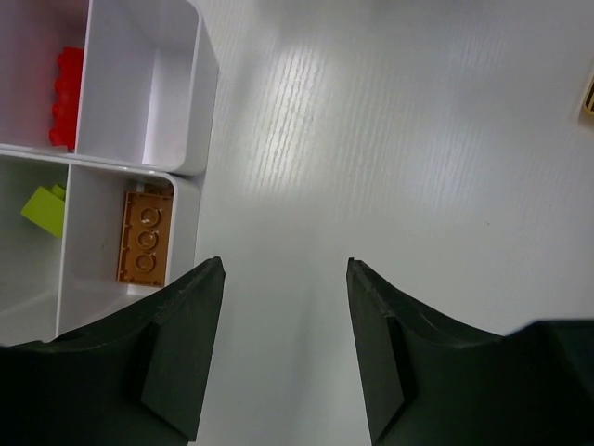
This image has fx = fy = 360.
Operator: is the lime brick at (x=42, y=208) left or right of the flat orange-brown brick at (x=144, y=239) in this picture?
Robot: left
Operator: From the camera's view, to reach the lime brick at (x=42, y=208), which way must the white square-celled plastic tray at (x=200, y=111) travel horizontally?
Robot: left
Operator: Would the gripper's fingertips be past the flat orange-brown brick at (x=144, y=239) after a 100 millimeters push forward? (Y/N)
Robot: Y
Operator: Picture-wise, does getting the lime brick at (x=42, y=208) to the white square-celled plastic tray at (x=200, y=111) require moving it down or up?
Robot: up
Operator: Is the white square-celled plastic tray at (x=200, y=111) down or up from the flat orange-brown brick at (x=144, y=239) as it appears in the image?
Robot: up
